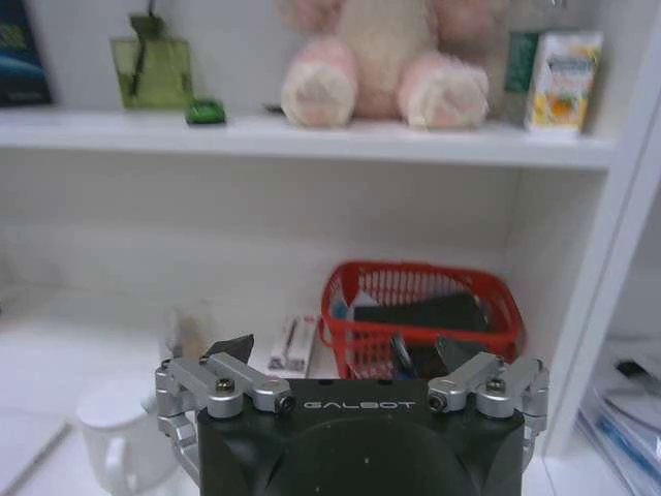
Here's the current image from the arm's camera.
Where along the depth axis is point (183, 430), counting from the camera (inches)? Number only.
6.4
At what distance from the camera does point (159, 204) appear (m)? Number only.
0.671
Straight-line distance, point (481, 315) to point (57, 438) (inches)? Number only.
21.8
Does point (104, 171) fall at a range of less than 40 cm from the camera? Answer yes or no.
no
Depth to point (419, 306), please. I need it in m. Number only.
0.601
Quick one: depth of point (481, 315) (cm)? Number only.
55.9
